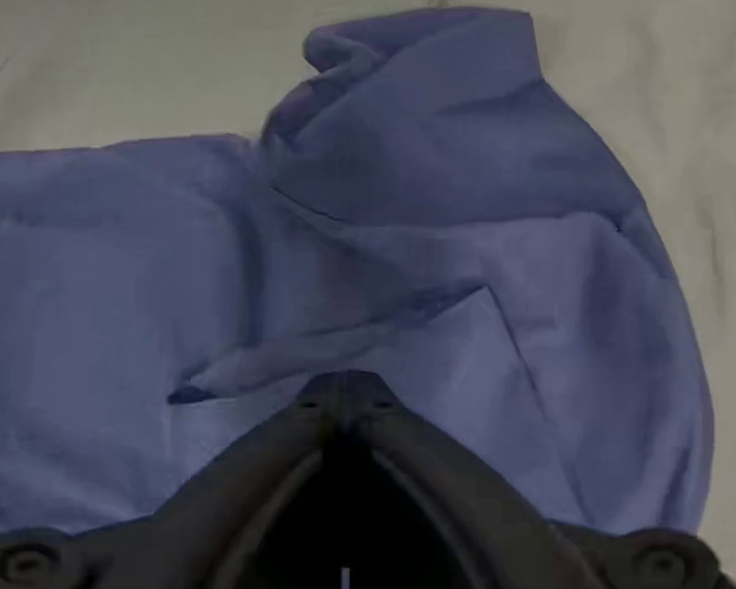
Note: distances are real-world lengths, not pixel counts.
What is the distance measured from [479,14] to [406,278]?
166 millimetres

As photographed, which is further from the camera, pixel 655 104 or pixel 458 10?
pixel 458 10

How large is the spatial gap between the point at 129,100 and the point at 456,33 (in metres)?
0.240

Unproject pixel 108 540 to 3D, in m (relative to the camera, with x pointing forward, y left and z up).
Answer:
(0.058, 0.038, -0.040)

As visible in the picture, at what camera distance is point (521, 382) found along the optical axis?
18.2cm

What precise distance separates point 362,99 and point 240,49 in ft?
0.417

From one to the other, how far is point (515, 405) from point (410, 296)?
0.212 ft

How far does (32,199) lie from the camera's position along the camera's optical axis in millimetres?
272

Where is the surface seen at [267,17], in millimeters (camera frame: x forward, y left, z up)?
(288, 74, 200)

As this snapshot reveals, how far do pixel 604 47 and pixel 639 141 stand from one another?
7.0 centimetres

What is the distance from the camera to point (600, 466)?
16.9 centimetres

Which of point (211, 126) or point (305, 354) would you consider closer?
point (305, 354)

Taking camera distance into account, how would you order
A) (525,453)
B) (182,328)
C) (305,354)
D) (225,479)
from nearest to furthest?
1. (225,479)
2. (525,453)
3. (305,354)
4. (182,328)

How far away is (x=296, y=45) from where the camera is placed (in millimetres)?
271

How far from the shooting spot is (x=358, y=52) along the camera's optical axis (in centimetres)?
23.5

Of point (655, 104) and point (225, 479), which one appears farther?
point (655, 104)

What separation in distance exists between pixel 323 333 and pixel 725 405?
7.24 inches

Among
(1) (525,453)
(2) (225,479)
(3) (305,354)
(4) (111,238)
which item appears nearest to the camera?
(2) (225,479)

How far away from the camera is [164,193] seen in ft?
0.810

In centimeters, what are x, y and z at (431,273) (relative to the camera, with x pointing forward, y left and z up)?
(20.2, -2.8, 0.9)

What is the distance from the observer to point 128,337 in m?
0.227

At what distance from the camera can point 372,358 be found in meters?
0.194

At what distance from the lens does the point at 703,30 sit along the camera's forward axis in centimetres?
21.5
